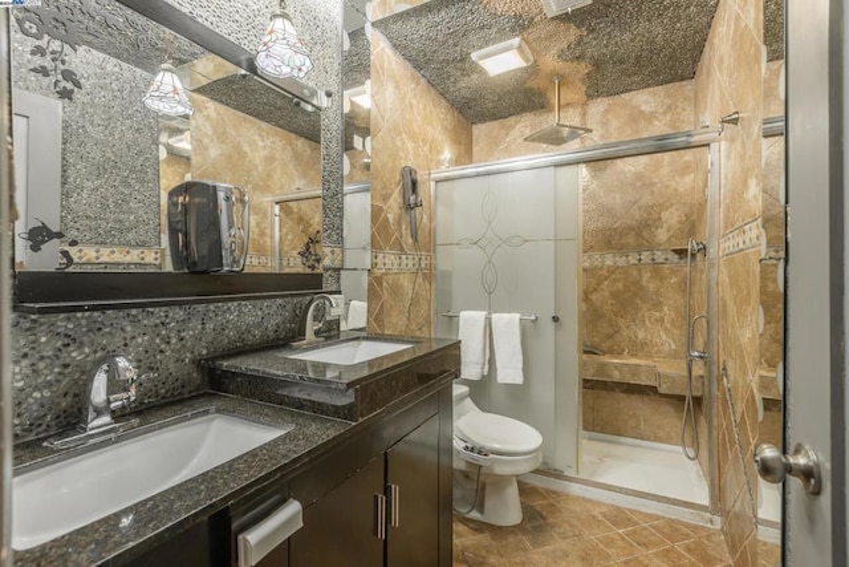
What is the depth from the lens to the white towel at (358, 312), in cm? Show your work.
Edge pixels: (356, 299), (356, 329)
Actual span parallel to the image plane: about 14.4 cm
Span in pixels = 329 - 299 = 30 px
Focal length: about 390 px
Depth = focal length * actual span / span in pixels = 390 * 14.4 / 30 = 187.2 cm
